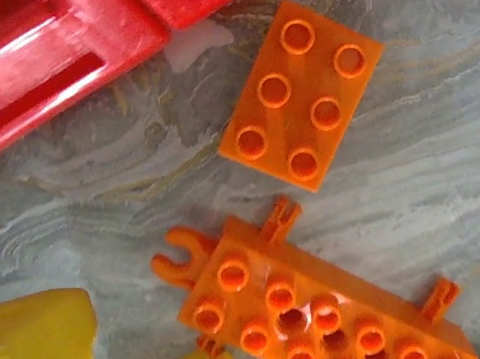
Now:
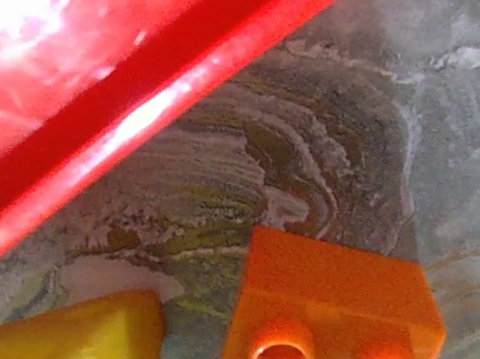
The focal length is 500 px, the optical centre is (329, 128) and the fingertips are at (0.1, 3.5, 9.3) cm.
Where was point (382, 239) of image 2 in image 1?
[352, 24]
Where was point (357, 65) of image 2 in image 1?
out of view
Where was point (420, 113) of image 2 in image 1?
out of view
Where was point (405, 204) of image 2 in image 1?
[367, 4]
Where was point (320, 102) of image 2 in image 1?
out of view
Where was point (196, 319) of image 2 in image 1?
[236, 61]
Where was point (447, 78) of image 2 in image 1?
out of view
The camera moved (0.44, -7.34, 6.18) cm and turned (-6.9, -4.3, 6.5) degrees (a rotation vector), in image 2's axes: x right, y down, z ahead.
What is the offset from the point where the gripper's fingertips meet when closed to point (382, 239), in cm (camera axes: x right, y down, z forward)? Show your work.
Match in image 1: (352, 24)
Lens distortion: small
With the camera's turn undone = (352, 24) rotated by (6.9, 4.3, -6.5) degrees = (375, -46)
Parallax in y = -46 - 239 = -285 px
Pixels from centre = -46 - 128 = -174 px
Depth = (focal length * move down - pixels from centre * move ahead) / parallax = (500 * (-7.34) - (-174) * 6.18) / (-285) = (-3670 - (-1075.32)) / (-285) = -2594.68 / (-285) = 9.1 cm
Right of the camera = (x - centre x) * depth / focal length = (382 - 329) * 9.1 / 500 = 1.0 cm
Down from the camera = (y - centre y) * depth / focal length = (239 - 128) * 9.1 / 500 = 2.0 cm
Offset = (right, down, depth) - fingertips = (1.0, 2.0, 9.1) - (0.1, 3.5, 9.3) = (0.9, -1.5, -0.2) cm
Between the fingers? maybe
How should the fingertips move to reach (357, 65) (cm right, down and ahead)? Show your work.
Match in image 1: out of view, so can't triangulate
Depth ~ 8.1 cm
Right of the camera = (x - centre x) * depth / focal length = (357 - 329) * 8.1 / 500 = 0.5 cm
Down from the camera = (y - centre y) * depth / focal length = (65 - 128) * 8.1 / 500 = -1.0 cm
Offset = (right, down, depth) - fingertips = (0.5, -1.0, 8.1) - (0.1, 3.5, 9.3) = (0.4, -4.5, -1.2) cm
Between the fingers? no
